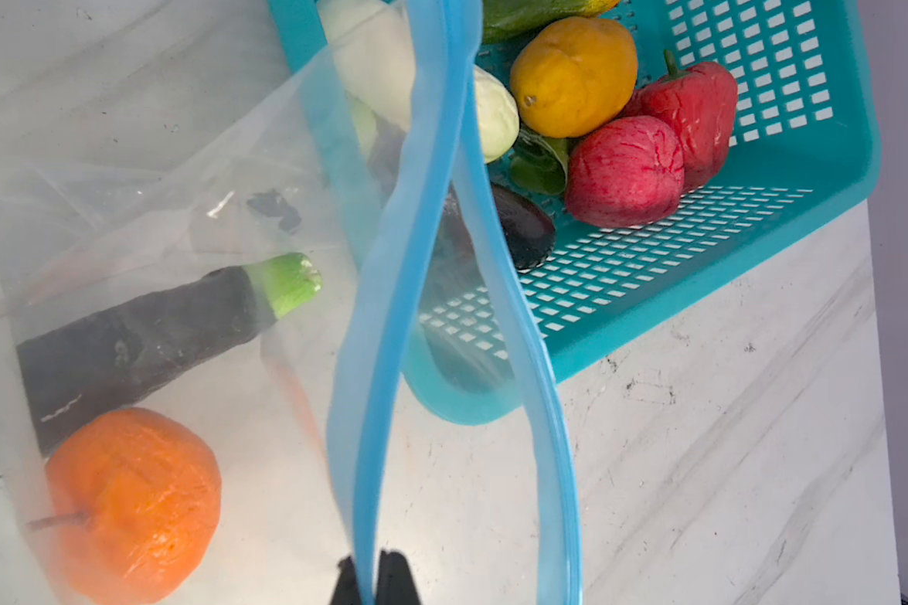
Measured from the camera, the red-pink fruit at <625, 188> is 30.8 cm away.
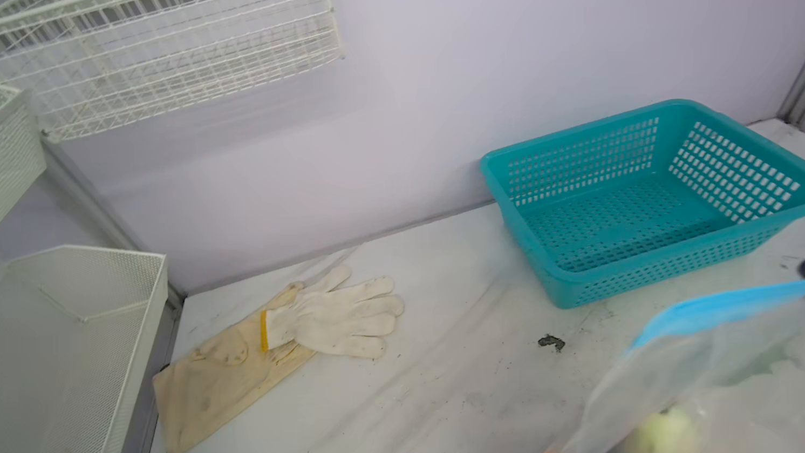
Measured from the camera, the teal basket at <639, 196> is 59.5 cm away.
